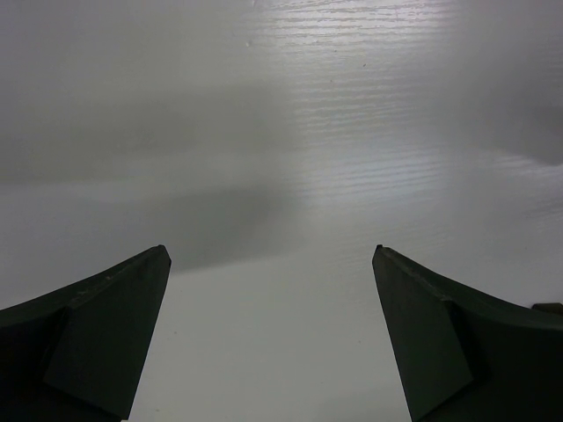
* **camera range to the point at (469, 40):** 7 inches
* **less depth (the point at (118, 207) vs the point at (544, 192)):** the point at (118, 207)
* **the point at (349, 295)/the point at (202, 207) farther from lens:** the point at (349, 295)
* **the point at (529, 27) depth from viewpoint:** 7 inches
